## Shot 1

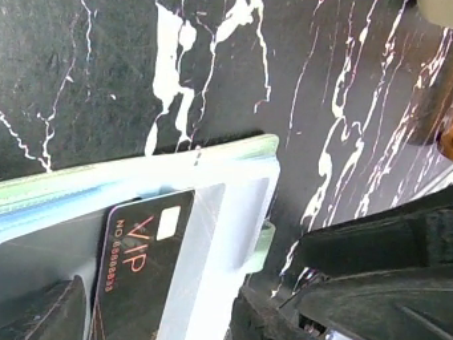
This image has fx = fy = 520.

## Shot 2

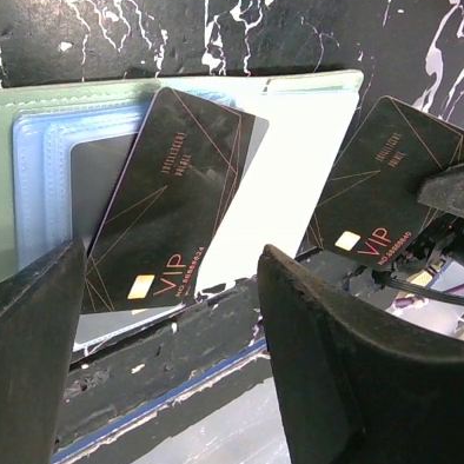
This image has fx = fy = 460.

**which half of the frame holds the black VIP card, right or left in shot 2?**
right

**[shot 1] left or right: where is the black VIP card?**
left

